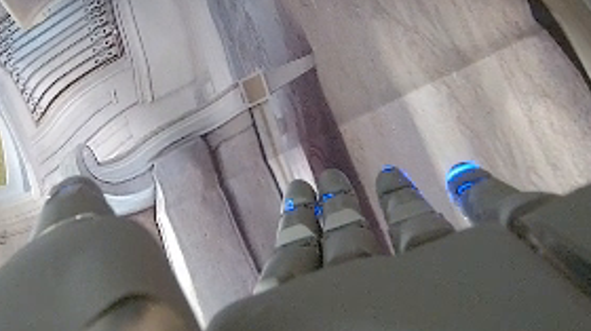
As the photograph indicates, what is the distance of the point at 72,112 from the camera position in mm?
505

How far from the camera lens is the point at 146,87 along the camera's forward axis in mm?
470

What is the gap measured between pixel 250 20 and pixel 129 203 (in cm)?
22.9

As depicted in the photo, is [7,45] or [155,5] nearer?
[155,5]

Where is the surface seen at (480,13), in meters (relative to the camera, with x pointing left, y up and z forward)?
(-0.142, 0.111, 0.391)

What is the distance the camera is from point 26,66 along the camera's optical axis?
533mm

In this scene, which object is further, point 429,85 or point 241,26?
point 241,26

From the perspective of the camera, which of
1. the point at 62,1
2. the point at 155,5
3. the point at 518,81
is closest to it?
the point at 518,81

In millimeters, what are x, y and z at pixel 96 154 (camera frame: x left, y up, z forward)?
(232, 11, 512)

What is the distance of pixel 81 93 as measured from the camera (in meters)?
0.496

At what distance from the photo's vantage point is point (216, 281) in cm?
44.8

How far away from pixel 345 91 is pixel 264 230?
13.5 cm

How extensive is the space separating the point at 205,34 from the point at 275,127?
4.73 inches

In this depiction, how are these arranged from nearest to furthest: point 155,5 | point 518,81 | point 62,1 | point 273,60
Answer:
point 518,81 → point 273,60 → point 155,5 → point 62,1

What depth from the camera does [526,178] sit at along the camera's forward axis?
14.57 inches

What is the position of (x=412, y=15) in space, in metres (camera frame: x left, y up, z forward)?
(-0.094, 0.116, 0.405)

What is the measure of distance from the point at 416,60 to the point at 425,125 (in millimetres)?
51

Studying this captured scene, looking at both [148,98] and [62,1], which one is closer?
[148,98]

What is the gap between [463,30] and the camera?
39.1 cm

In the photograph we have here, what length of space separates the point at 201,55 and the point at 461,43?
0.767 ft

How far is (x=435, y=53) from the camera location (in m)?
0.393

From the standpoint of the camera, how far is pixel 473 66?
1.258ft

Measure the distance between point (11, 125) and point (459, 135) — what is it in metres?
0.560
